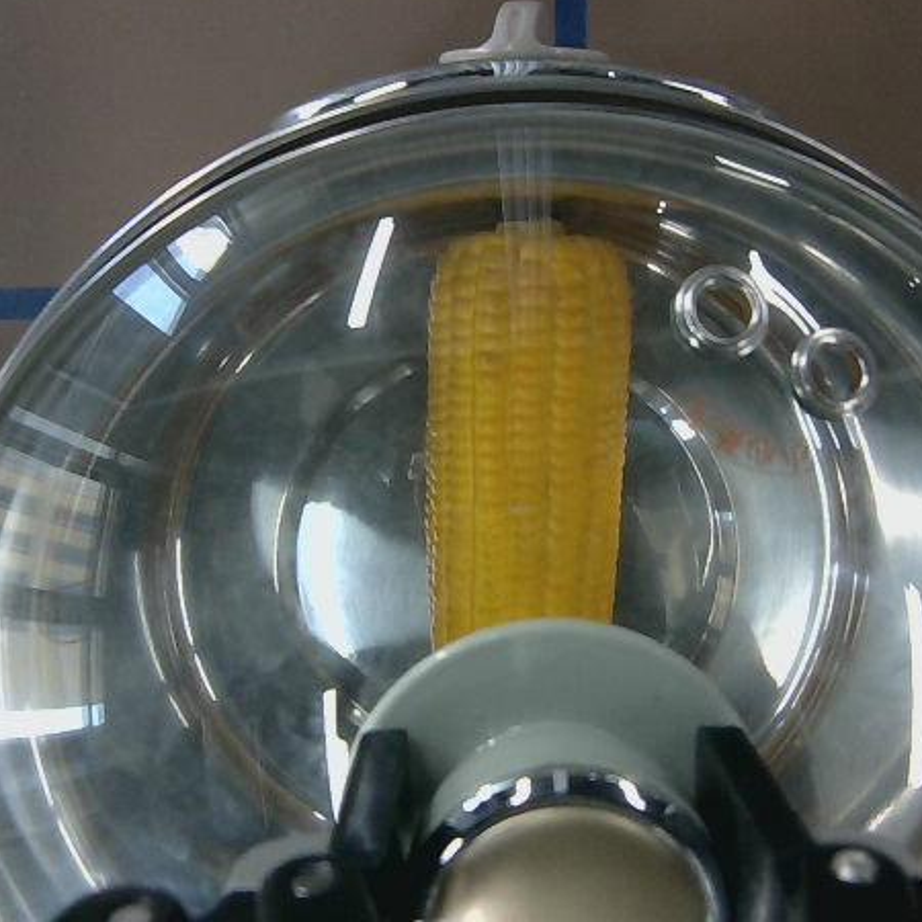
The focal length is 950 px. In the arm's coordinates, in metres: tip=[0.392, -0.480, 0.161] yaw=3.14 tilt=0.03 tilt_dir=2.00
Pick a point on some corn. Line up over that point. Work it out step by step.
Corn: at (527, 298)
Spot straight below the gripper: (551, 779)
Gap right in the image ≈ 0.001 m
Gap up in the image ≈ 0.082 m
Image right, in the arm's axes = (cos(yaw), sin(yaw)) = (cos(3.14), sin(3.14)) = (-1.000, 0.002)
Image up, in the arm's axes = (-sin(yaw), cos(yaw)) = (-0.002, -1.000)
Move = gap right × image right + gap up × image up = 0.001 × (-1.000, 0.002) + 0.082 × (-0.002, -1.000) = (-0.001, -0.082) m
Target = tip + move = (0.392, -0.480) + (-0.001, -0.082) = (0.391, -0.562) m
Distance to move = √((-0.001)² + (-0.082)²) = 0.082 m
Lined up before moving (within 0.02 m)? 0.082 ≥ 0.02, so no
